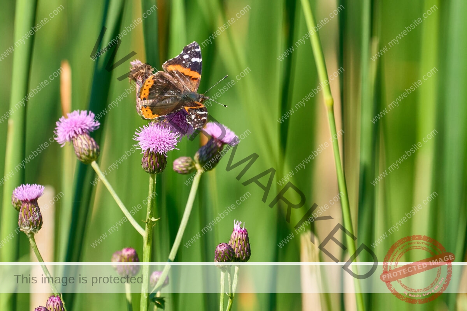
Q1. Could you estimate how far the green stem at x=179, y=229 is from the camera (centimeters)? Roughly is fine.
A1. About 15 centimeters.

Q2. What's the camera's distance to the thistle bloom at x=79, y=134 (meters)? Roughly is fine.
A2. About 0.17 meters.

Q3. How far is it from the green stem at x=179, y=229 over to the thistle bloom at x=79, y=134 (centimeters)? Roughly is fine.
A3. About 6 centimeters.

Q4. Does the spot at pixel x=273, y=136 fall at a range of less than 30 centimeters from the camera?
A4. Yes.

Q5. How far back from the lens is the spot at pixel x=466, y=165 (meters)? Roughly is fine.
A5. About 0.21 meters.

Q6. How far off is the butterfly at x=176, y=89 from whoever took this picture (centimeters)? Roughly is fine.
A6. About 19 centimeters.

